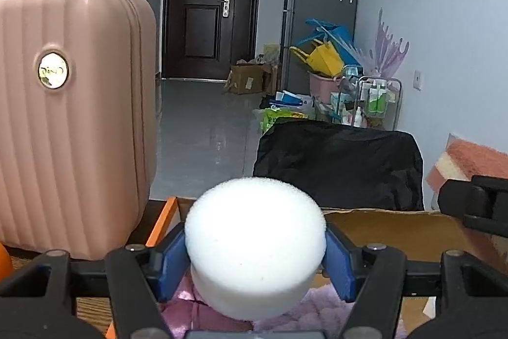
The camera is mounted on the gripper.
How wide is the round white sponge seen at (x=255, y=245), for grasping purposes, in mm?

52 millimeters

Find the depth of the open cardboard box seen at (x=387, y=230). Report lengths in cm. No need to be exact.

30 centimeters

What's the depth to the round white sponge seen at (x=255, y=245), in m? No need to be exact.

0.13 meters

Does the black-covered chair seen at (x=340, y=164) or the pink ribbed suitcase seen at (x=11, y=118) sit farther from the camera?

the black-covered chair

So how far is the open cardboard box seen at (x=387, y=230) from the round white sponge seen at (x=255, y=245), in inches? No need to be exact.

8 inches

